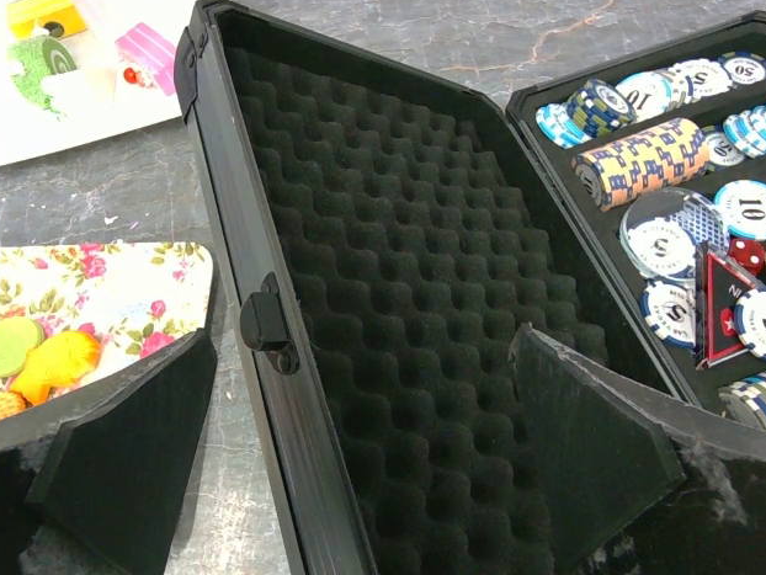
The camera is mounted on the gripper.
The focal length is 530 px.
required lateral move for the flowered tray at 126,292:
left
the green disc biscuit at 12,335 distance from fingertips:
33.7 cm
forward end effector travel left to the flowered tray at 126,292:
15.7 cm
